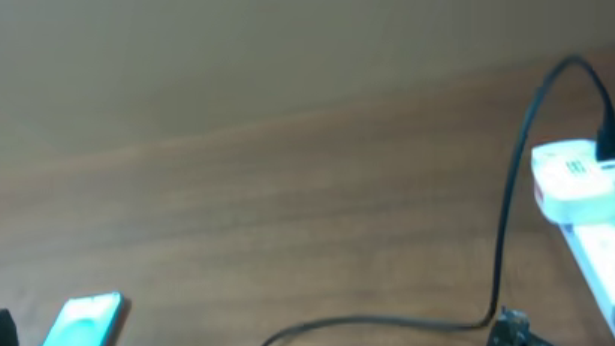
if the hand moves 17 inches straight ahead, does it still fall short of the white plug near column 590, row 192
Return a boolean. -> false
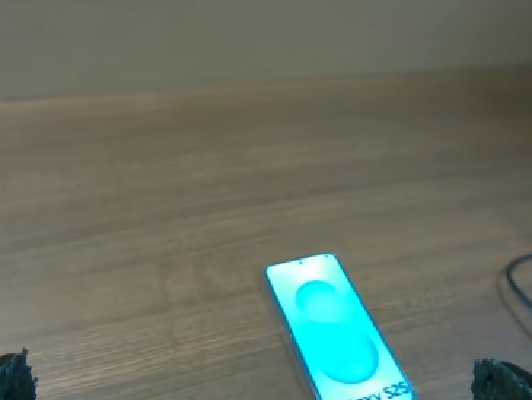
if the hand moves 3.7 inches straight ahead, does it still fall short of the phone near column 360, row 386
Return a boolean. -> true
